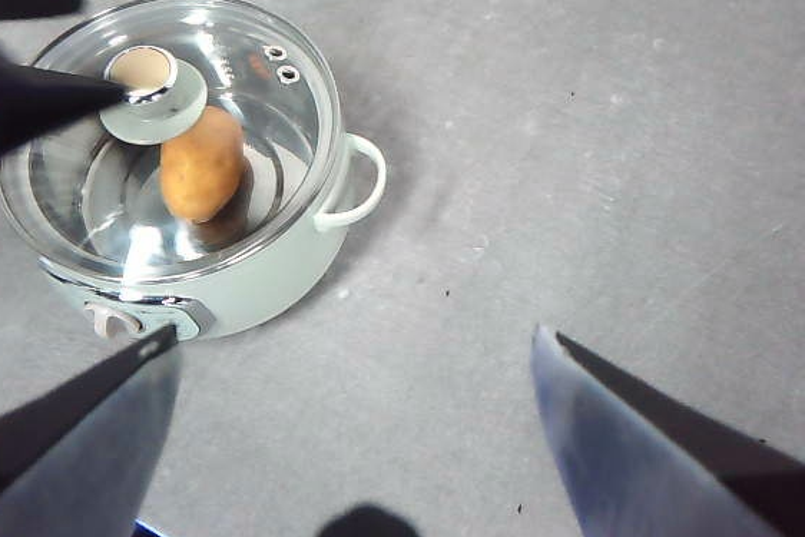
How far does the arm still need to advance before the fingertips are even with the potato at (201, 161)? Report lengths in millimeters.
336 mm.

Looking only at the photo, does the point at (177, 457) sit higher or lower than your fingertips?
Lower.

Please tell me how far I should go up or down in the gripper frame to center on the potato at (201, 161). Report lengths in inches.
Down by 2.4 in.

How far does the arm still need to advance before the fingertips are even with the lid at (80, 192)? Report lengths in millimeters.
377 mm.

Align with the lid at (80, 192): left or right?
Left.

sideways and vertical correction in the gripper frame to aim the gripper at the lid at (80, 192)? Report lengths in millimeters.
Left by 221 mm and down by 99 mm.

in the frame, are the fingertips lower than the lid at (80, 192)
Yes.

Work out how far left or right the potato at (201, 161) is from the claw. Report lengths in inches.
Left by 4.4 in.

